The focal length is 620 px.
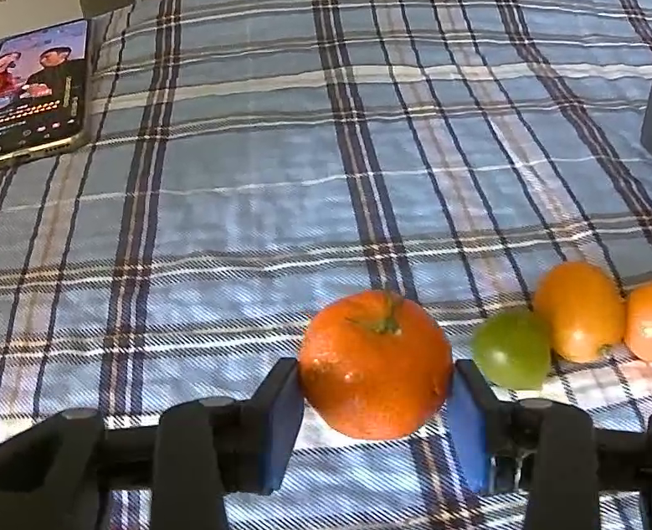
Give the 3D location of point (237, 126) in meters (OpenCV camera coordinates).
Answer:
(-0.048, -0.073, 0.325)

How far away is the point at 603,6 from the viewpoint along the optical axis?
405 mm

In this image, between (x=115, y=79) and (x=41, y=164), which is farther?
(x=115, y=79)

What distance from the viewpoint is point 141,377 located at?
0.221 meters

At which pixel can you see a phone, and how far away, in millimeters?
[31,95], 352 millimeters

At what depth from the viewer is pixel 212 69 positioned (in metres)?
0.368

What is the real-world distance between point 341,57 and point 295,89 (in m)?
0.044

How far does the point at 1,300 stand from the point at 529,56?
333mm

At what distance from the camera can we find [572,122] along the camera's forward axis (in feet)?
1.035

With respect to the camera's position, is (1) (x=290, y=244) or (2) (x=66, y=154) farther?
(2) (x=66, y=154)

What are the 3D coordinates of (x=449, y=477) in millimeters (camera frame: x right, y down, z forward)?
(38, 68, 189)

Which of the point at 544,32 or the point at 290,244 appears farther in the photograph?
the point at 544,32

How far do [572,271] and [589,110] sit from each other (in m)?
0.157

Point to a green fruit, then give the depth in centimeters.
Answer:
[511,347], 20.1 centimeters

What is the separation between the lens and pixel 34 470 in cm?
8.6

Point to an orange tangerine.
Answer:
[376,363]

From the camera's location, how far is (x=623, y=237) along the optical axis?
25.4cm

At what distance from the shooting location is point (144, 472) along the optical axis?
0.092 m

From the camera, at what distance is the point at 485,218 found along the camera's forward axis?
270 mm

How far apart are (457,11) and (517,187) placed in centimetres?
17.5
